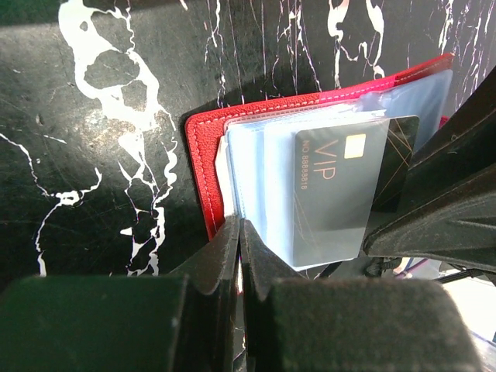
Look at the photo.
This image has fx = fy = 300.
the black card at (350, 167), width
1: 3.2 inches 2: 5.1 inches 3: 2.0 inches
3

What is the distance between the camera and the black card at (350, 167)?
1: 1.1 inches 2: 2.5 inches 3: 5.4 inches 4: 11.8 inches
3

